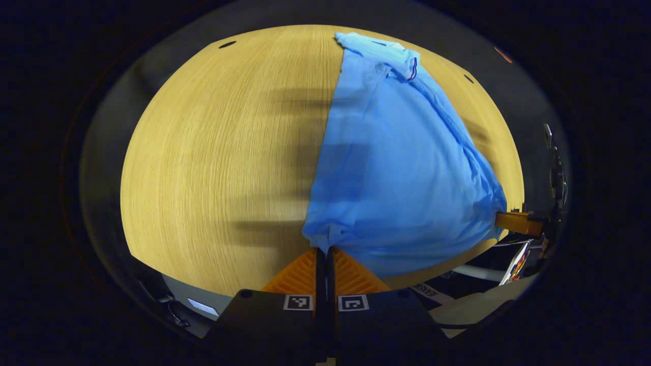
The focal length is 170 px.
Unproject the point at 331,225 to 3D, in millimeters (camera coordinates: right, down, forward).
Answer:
(6, 44, 157)

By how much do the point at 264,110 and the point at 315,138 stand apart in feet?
0.287

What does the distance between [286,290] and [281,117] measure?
8.03 inches

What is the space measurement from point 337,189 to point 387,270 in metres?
0.125

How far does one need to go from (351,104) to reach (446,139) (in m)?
0.160

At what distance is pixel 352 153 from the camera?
178mm

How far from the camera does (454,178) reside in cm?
18.8

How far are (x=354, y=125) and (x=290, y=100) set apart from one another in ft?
0.314

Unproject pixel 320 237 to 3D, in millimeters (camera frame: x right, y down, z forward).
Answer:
(-5, 57, 154)

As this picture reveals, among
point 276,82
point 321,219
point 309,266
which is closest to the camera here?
point 309,266

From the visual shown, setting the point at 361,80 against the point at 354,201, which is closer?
the point at 354,201

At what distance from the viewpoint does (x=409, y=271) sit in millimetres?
162

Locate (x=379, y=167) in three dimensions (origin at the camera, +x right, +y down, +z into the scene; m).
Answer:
(0.061, -0.026, 0.178)

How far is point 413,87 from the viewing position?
0.207 meters

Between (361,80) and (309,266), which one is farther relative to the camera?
(361,80)

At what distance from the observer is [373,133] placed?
184mm

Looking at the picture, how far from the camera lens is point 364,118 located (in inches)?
7.34

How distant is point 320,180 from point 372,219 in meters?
0.073

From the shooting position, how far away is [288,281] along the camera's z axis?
3.52 inches

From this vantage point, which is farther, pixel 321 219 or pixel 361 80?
pixel 361 80

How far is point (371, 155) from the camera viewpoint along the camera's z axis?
7.05 inches

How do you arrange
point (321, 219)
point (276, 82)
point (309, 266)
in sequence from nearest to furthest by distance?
point (309, 266)
point (321, 219)
point (276, 82)

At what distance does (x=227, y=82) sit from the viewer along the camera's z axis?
0.612 feet
